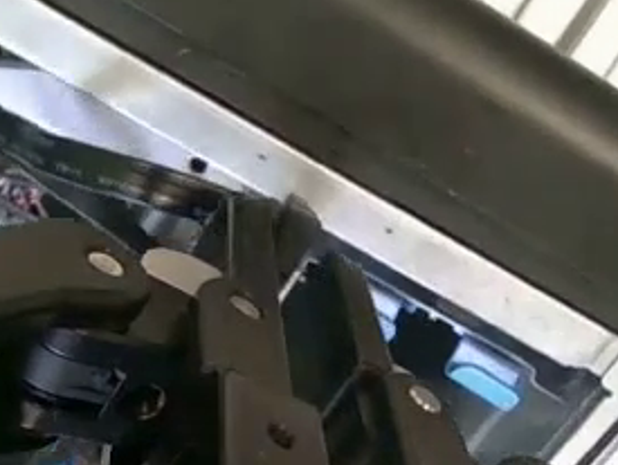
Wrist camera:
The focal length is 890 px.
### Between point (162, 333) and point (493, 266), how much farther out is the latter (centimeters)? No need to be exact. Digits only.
7

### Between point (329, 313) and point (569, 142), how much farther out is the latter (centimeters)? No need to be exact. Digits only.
2

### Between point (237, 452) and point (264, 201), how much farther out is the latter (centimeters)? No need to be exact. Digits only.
8

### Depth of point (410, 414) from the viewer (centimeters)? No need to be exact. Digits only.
12

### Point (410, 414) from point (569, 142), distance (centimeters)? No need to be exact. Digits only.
7

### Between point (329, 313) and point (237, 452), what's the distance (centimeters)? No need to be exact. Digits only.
6

